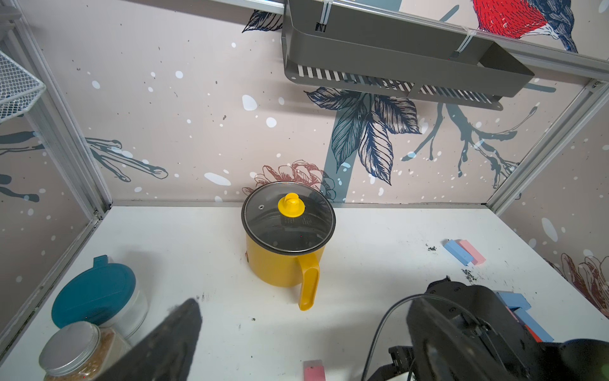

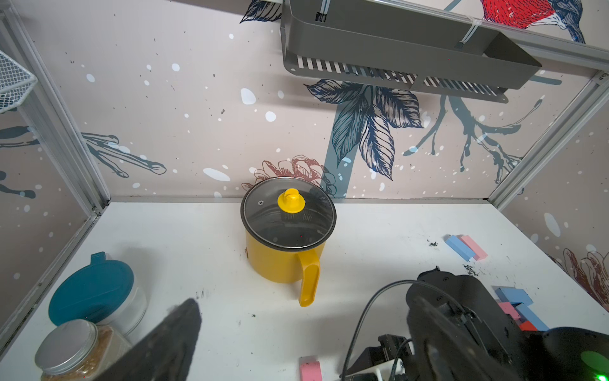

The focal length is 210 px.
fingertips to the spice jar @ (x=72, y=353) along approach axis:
5.6 cm.
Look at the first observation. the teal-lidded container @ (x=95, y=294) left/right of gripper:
Left.
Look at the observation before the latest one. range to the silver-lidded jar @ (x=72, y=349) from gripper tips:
28.2 cm.
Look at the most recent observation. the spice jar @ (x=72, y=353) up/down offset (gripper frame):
Down 14.5 cm.
